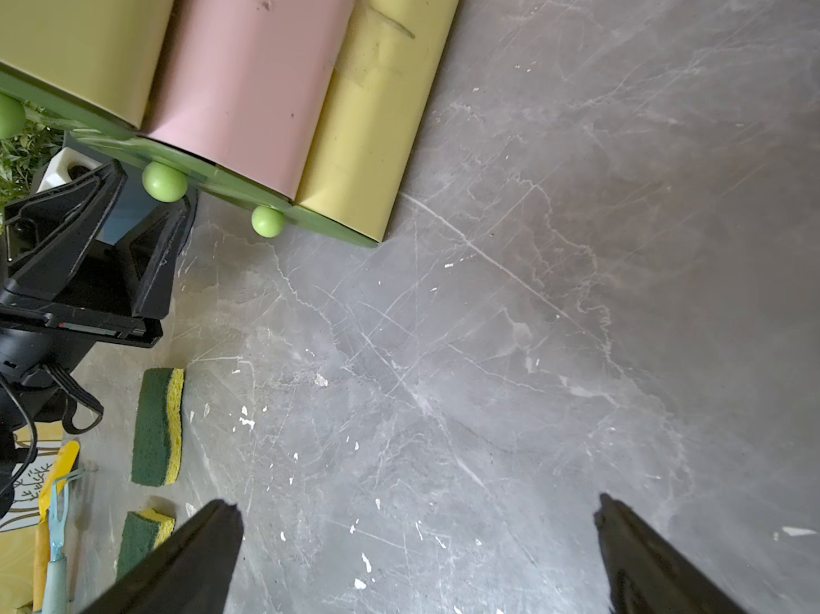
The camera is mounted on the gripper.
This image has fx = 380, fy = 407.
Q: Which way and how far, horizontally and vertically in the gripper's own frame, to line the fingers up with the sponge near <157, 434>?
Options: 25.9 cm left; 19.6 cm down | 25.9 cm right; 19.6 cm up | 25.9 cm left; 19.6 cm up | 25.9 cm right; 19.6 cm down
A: 25.9 cm left; 19.6 cm down
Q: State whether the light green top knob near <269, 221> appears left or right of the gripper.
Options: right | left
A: left
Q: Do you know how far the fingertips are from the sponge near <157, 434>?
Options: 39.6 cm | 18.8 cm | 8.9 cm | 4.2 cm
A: 39.6 cm
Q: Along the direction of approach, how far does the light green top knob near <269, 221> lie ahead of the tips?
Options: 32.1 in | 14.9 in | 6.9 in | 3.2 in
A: 6.9 in
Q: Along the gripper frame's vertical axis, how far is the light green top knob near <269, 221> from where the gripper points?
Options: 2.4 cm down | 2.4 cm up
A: 2.4 cm up
